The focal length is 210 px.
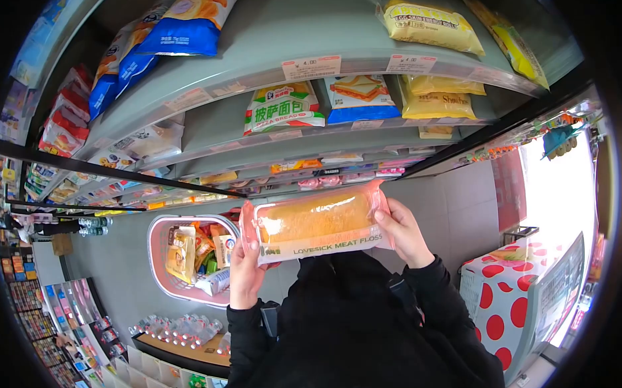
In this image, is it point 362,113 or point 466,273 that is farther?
point 466,273

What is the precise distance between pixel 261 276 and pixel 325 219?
170 mm

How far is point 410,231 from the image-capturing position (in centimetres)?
28.0

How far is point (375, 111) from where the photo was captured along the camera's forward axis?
314 mm

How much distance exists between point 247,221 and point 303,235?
0.331 ft

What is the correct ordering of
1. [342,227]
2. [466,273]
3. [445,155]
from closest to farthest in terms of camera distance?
[342,227] < [445,155] < [466,273]

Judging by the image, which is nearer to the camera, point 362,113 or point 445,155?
point 362,113

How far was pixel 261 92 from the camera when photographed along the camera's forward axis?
333 millimetres

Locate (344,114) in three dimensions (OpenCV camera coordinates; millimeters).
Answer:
(57, -130, 317)

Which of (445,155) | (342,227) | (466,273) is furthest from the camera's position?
(466,273)

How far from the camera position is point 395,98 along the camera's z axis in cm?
33.9

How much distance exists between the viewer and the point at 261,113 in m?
0.33

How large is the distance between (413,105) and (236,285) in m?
0.43

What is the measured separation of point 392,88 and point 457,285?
5.208 ft

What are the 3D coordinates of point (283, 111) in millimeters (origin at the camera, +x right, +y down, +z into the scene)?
(-44, -137, 318)

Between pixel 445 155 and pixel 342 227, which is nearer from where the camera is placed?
pixel 342 227

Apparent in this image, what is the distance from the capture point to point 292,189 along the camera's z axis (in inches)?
44.80

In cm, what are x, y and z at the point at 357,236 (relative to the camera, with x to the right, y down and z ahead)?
(6.7, 6.2, 28.8)

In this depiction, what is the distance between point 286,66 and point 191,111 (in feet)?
1.01

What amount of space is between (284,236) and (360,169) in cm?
68.9

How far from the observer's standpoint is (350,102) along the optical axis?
30.3cm

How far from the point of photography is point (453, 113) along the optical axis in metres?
0.30

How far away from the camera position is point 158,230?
2.048ft
